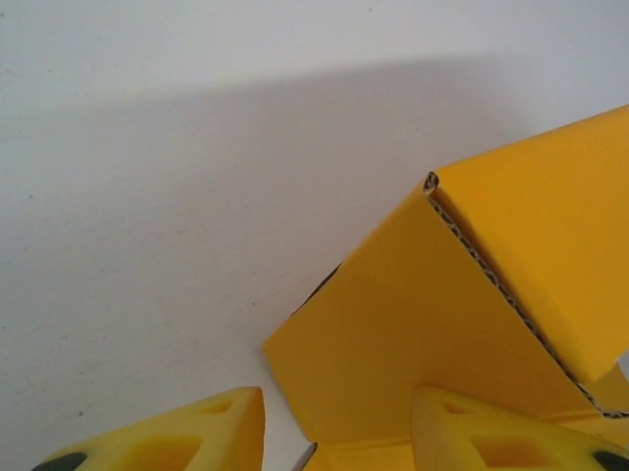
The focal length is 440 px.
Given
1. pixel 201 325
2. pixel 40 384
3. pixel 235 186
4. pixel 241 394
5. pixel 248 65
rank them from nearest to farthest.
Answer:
pixel 241 394 < pixel 40 384 < pixel 201 325 < pixel 235 186 < pixel 248 65

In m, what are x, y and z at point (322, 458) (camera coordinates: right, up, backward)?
(0.003, -0.079, -0.152)

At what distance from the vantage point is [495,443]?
69mm

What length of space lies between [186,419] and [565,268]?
0.071 m

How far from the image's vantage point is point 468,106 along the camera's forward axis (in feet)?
0.887

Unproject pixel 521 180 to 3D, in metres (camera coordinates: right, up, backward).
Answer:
(0.038, 0.010, -0.081)

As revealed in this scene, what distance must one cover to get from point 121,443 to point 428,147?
0.691 ft

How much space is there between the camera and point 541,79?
329mm

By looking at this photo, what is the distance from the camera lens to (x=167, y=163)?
16.3 cm

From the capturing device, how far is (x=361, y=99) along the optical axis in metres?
0.225

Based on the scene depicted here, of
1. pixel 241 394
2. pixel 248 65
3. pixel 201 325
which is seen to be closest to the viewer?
pixel 241 394

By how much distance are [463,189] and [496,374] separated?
34 mm

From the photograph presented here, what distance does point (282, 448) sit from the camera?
14.9cm

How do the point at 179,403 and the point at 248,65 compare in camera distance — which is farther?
the point at 248,65

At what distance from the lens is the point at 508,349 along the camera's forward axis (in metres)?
0.073

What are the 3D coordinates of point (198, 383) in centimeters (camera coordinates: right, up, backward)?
(-3.8, -4.9, -14.3)

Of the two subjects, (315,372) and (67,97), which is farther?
(67,97)

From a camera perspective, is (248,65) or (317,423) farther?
(248,65)

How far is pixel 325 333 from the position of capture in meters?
0.113

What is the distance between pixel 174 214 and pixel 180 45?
0.247ft

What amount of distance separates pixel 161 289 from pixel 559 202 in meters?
0.120

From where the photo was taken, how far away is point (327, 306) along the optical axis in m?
0.108

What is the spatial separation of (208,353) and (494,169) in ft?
0.362
